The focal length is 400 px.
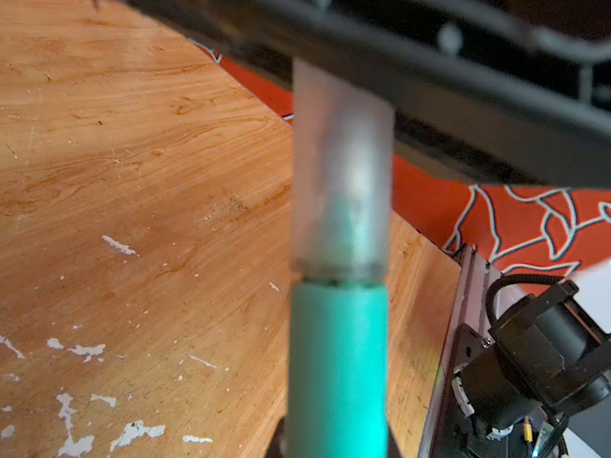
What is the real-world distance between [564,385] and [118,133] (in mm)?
468

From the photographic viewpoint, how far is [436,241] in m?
0.69

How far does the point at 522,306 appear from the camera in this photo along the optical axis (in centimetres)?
33.8

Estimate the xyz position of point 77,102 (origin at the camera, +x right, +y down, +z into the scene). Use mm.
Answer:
(-243, -127, 431)

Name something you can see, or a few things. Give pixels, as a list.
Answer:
- translucent pen cap [342,163]
- green pen [336,390]

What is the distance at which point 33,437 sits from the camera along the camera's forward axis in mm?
228

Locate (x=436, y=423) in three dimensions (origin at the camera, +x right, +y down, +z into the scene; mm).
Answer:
(124, 169, 373)

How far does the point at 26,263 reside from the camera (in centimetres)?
29.0

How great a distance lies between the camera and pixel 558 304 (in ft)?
1.04

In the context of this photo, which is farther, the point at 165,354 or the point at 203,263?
the point at 203,263

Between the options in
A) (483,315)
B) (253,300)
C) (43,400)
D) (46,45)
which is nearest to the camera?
(43,400)

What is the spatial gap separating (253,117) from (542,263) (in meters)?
0.51

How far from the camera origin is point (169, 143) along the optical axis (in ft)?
1.51

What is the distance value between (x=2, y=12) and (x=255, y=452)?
0.54m

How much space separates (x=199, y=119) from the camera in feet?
1.73

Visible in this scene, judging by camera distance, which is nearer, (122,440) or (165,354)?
(122,440)

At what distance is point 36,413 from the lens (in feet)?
0.77

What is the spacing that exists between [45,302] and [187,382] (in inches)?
4.24
